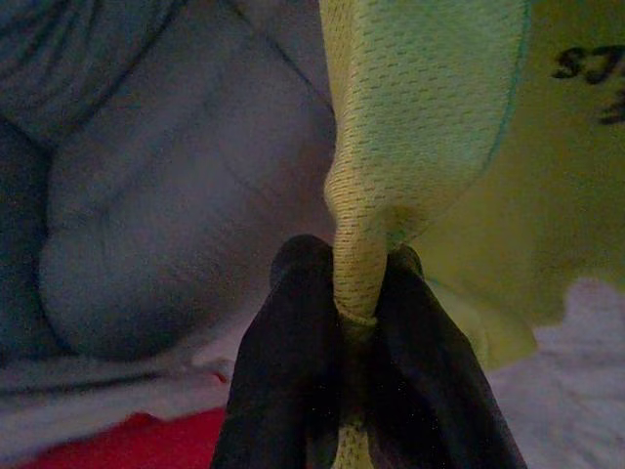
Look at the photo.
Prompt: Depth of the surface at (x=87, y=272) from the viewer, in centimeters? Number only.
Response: 59.0

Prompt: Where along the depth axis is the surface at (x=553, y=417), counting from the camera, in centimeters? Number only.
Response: 60.5

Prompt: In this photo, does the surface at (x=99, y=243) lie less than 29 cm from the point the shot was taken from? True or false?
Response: False

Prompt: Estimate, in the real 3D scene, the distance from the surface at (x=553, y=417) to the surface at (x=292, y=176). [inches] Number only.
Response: 21.4

